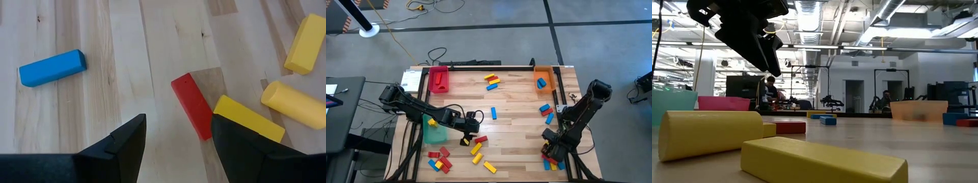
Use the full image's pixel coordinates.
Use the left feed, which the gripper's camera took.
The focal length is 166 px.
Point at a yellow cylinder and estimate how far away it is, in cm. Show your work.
Location: (293, 104)
Edge pixels: (290, 117), (302, 92)
Span in the image = √((302 − 290)² + (117 − 92)²) = 28 px
Actual span ≈ 2.9 cm
Depth = focal length × actual span ÷ span in the image = 166 × 2.9 ÷ 28 = 17.2 cm
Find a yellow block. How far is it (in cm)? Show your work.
Location: (249, 121)
Edge pixels: (217, 103), (283, 134)
Span in the image = √((283 − 217)² + (134 − 103)²) = 73 px
Actual span ≈ 7.6 cm
Depth = focal length × actual span ÷ span in the image = 166 × 7.6 ÷ 73 = 17.3 cm
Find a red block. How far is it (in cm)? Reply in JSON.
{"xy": [192, 105], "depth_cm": 18.5}
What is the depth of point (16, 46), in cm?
22.5
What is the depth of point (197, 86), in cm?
19.2
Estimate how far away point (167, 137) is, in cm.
19.2
